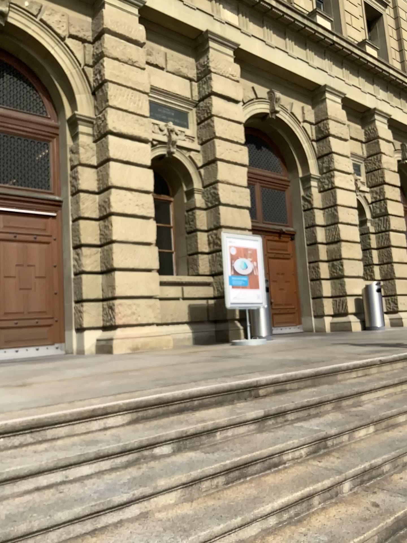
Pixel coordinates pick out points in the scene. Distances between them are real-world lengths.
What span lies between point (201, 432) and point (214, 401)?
1.43 ft

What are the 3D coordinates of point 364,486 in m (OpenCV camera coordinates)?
(0.90, 1.23, 2.55)

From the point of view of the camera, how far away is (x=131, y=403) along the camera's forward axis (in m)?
2.90

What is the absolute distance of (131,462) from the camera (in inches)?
92.7

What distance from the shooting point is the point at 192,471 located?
2330 mm

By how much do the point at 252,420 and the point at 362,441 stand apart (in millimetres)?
737

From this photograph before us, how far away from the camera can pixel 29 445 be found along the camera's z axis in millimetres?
2311

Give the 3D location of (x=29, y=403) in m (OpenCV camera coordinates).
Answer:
(-1.01, 0.81, 2.68)

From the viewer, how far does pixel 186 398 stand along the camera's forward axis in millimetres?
3125

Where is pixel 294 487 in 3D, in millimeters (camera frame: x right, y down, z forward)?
(474, 1143, 2350)

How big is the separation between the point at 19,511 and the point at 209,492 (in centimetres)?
90

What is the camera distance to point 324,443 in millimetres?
2941

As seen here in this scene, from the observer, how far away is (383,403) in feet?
12.0

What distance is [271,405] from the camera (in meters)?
3.29

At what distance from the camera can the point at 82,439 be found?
96.0 inches
